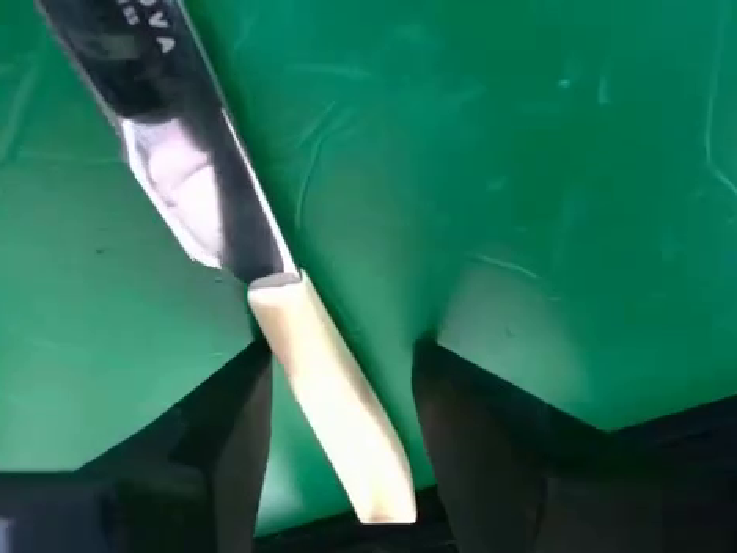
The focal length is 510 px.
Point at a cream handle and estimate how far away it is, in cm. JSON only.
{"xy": [335, 398], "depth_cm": 10.5}
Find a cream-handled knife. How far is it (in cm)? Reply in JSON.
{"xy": [129, 40], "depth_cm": 6.3}
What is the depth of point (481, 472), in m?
0.079
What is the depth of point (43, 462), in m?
0.144
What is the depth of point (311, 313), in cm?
9.3
